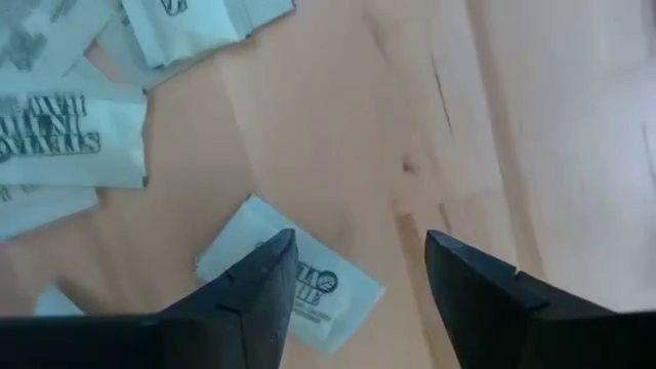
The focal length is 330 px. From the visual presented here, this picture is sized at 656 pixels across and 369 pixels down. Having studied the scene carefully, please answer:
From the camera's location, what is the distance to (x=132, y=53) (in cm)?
10.6

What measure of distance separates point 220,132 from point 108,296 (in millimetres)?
73

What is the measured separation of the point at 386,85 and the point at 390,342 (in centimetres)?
9.8

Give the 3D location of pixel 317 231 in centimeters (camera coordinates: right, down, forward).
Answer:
(-0.6, 1.7, 12.2)

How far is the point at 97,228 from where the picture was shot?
115mm

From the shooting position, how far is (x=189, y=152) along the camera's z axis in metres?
0.114

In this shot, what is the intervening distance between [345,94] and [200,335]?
9.0cm

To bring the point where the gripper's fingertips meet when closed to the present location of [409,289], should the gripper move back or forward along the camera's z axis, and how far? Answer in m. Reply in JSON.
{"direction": "forward", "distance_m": 0.019}

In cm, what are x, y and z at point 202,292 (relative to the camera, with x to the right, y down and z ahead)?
(-2.6, 2.1, 6.6)

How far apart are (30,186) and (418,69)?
0.134 m

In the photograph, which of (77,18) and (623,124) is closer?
(77,18)

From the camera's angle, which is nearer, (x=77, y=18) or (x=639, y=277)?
(x=77, y=18)

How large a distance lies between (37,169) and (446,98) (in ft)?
0.452

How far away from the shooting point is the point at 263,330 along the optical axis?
0.235ft

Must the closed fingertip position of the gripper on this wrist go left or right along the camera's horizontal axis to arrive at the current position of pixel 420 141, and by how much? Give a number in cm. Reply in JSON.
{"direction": "right", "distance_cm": 2.0}

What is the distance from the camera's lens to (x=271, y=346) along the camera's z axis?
0.077 metres

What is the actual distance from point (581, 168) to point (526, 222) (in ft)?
0.096

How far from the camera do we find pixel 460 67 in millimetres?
117

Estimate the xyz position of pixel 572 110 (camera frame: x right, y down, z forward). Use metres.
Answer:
(0.088, -0.028, 0.122)

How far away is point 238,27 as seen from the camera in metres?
0.106

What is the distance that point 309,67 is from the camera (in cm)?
11.3

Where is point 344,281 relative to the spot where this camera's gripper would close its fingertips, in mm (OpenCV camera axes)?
(-7, 18, 16)

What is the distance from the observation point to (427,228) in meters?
0.125

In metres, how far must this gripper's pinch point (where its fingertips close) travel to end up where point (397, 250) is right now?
0.021
